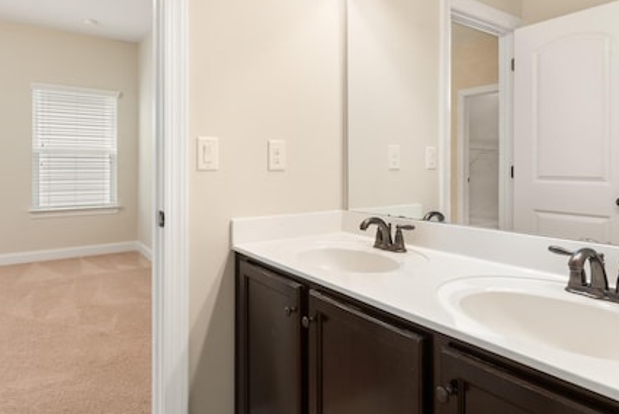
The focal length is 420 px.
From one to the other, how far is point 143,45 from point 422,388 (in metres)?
5.22

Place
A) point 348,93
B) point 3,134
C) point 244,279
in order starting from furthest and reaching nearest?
point 3,134, point 348,93, point 244,279

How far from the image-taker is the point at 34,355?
257cm

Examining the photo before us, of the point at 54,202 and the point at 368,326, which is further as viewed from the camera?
the point at 54,202

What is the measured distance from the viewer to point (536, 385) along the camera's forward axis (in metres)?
0.70

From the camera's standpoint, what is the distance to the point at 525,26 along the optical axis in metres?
1.24

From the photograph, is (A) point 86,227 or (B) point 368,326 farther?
(A) point 86,227

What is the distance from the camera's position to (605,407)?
625 millimetres

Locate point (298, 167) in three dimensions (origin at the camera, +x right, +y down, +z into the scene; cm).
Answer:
(-4, -17, 181)

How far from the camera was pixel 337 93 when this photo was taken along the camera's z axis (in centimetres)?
190

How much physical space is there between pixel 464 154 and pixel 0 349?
285cm

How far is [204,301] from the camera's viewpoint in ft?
5.31

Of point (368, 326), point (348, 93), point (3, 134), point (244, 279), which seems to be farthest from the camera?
point (3, 134)

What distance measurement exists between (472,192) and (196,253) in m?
1.02

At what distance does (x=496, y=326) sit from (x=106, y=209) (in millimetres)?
4983

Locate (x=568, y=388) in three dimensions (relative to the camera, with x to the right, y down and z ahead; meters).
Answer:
(0.41, 0.29, 0.66)

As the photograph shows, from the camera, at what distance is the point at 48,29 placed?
460cm

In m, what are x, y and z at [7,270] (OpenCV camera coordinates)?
(-3.00, 0.62, 4.41)

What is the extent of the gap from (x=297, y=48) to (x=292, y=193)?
0.62 metres

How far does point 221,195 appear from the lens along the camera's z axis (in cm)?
162

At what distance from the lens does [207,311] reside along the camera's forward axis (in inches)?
64.1

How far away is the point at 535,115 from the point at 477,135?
0.21 metres

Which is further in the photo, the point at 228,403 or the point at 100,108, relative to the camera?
the point at 100,108
